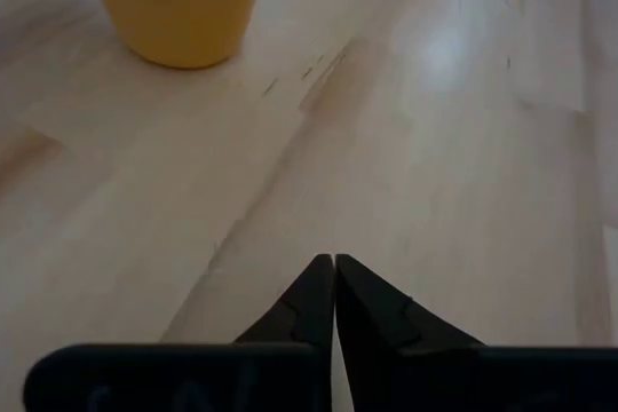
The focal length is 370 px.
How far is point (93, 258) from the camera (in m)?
0.114
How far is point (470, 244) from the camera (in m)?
0.145
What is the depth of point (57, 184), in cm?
12.5
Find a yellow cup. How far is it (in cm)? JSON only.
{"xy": [183, 33], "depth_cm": 14.9}
